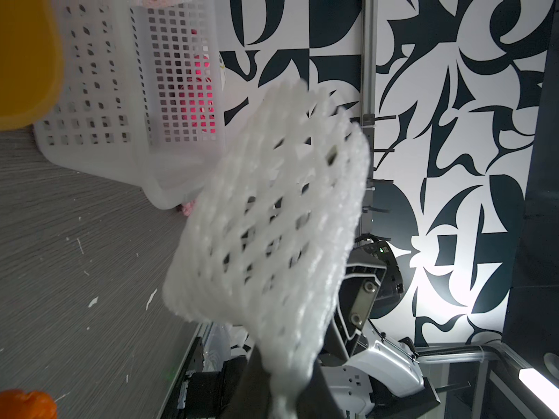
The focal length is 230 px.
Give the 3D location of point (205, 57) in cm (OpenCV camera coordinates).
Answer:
(-11.6, -22.3, 35.7)

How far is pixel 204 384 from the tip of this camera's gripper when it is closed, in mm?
421

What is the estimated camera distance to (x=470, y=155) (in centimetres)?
64.3

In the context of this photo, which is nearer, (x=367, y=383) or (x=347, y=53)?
(x=367, y=383)

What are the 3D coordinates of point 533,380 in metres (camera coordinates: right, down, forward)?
(0.601, 0.380, 0.570)

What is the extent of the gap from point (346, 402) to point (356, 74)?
26.54 inches

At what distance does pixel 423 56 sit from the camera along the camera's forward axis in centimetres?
58.2

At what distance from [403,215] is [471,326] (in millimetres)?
439

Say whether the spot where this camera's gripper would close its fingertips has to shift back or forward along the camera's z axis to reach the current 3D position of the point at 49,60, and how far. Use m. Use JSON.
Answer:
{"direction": "forward", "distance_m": 0.030}

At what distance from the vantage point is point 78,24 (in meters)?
0.138

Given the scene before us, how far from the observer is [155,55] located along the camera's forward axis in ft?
1.114

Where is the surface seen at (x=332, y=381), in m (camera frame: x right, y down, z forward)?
(0.092, 0.278, 0.417)

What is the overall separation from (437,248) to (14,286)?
851mm

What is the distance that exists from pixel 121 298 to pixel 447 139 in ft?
2.571

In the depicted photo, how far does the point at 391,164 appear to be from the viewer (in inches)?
25.29

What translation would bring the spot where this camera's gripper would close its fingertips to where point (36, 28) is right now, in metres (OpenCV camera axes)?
(-0.131, -0.139, 0.026)

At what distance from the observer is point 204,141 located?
0.384 m

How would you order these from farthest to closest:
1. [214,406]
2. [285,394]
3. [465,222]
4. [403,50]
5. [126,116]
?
1. [465,222]
2. [403,50]
3. [214,406]
4. [126,116]
5. [285,394]

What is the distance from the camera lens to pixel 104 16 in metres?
0.132

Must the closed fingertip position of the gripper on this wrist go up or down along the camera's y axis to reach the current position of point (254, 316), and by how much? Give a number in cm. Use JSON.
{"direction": "up", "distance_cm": 1.7}

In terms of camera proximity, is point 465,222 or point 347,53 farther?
point 465,222

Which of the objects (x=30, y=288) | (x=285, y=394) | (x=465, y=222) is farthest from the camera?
(x=465, y=222)

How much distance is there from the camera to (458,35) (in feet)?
1.881

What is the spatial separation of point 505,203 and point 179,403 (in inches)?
36.38

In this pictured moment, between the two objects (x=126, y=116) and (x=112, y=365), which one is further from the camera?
(x=112, y=365)

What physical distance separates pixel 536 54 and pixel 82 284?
40.18 inches

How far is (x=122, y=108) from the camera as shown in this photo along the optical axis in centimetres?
14.6
